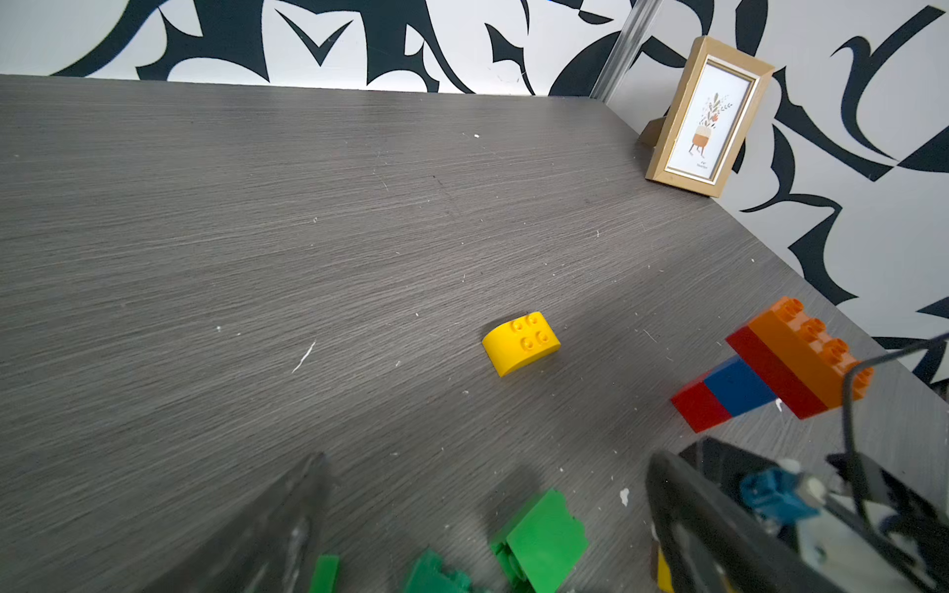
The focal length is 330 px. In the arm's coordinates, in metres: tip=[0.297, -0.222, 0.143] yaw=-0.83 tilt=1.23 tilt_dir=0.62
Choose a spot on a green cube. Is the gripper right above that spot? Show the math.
Green cube: pixel (539, 546)
Going straight down, the gripper lands at: (414, 539)
Error right in the picture ≈ 0.062 m
Error up in the picture ≈ -0.005 m
Picture right, in the arm's axes = (cos(yaw), sin(yaw)) = (cos(-0.83), sin(-0.83)) = (0.675, -0.738)
Picture up, in the arm's axes = (-sin(yaw), cos(yaw)) = (0.738, 0.675)
Move = error right × picture right + error up × picture up = 0.062 × (0.675, -0.738) + (-0.005) × (0.738, 0.675) = (0.038, -0.049) m
Goal = tip + move = (0.297, -0.222) + (0.038, -0.049) = (0.335, -0.271) m
Distance to move = √(0.038² + (-0.049)²) = 0.062 m
Lined up (within 0.02 m)? 0.062 ≥ 0.02, so no
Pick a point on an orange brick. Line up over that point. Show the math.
Orange brick: pixel (815, 355)
Going straight down, the gripper lands at: (414, 539)
Error right in the picture ≈ 0.224 m
Error up in the picture ≈ 0.081 m
Picture right, in the arm's axes = (cos(yaw), sin(yaw)) = (cos(-0.83), sin(-0.83)) = (0.675, -0.738)
Picture up, in the arm's axes = (-sin(yaw), cos(yaw)) = (0.738, 0.675)
Move = error right × picture right + error up × picture up = 0.224 × (0.675, -0.738) + 0.081 × (0.738, 0.675) = (0.211, -0.111) m
Goal = tip + move = (0.297, -0.222) + (0.211, -0.111) = (0.508, -0.333) m
Distance to move = √(0.211² + (-0.111)²) = 0.238 m
Lined up to begin with (within 0.02 m)? 0.238 ≥ 0.02, so no
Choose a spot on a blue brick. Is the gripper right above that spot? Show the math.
Blue brick: pixel (739, 390)
Going straight down, the gripper lands at: (414, 539)
Error right in the picture ≈ 0.224 m
Error up in the picture ≈ 0.085 m
Picture right, in the arm's axes = (cos(yaw), sin(yaw)) = (cos(-0.83), sin(-0.83)) = (0.675, -0.738)
Picture up, in the arm's axes = (-sin(yaw), cos(yaw)) = (0.738, 0.675)
Move = error right × picture right + error up × picture up = 0.224 × (0.675, -0.738) + 0.085 × (0.738, 0.675) = (0.214, -0.108) m
Goal = tip + move = (0.297, -0.222) + (0.214, -0.108) = (0.511, -0.330) m
Distance to move = √(0.214² + (-0.108)²) = 0.240 m
Lined up (within 0.02 m)? 0.240 ≥ 0.02, so no
